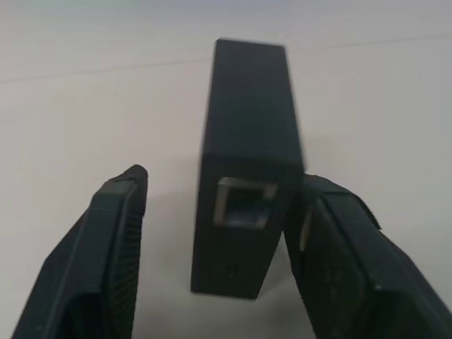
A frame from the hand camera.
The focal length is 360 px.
The true width of the small black box is 0.8 in.
Measured along its longest side, the small black box is about 3.0 in.
